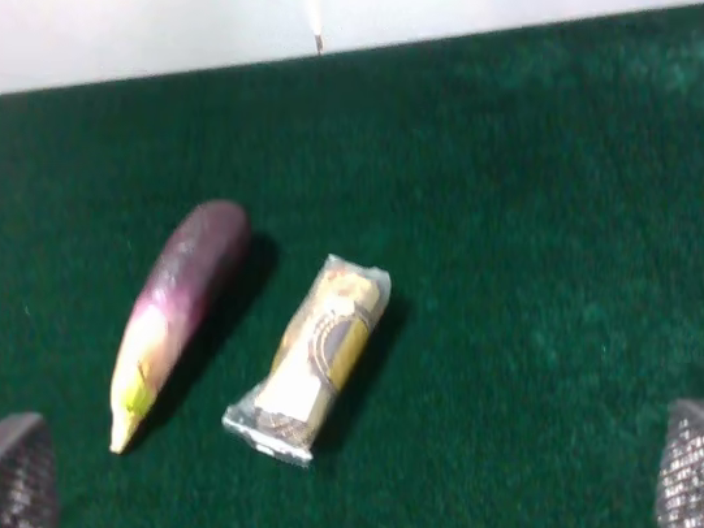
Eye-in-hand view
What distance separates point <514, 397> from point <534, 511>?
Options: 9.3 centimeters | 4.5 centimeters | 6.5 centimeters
6.5 centimeters

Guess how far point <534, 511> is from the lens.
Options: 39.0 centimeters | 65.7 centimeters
39.0 centimeters

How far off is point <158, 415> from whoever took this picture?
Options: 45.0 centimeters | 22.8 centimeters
45.0 centimeters

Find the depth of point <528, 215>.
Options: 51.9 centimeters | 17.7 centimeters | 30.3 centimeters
51.9 centimeters

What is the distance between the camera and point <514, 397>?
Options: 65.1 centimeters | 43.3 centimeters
43.3 centimeters

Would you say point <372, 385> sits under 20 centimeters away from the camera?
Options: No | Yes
No

